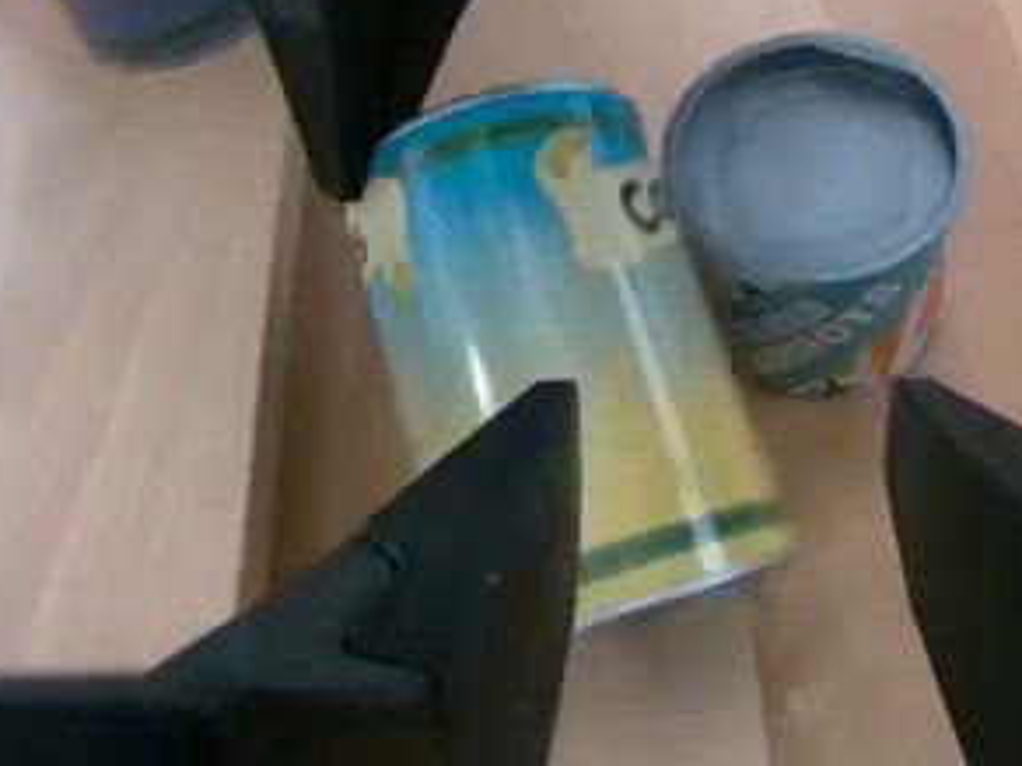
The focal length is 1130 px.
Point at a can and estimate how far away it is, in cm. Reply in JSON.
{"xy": [526, 278], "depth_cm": 20.8}
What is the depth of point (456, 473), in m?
0.081
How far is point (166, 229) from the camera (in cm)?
27.1
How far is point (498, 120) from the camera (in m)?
0.215
